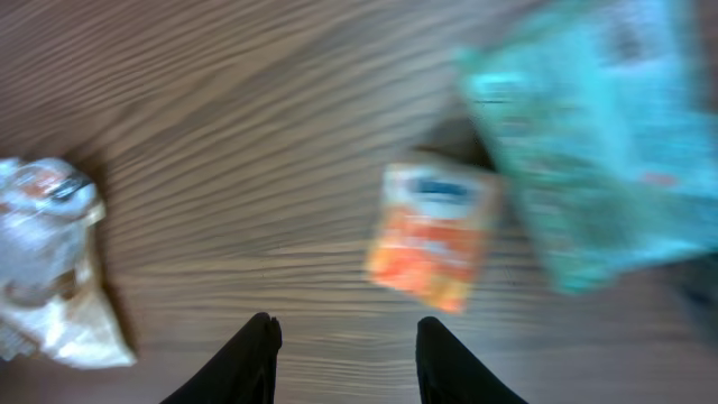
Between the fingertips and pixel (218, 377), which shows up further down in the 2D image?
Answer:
Pixel (218, 377).
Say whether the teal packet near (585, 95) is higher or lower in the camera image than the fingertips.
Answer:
Higher.
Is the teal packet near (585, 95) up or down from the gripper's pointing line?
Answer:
Up.
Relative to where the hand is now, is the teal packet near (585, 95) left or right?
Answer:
Right.
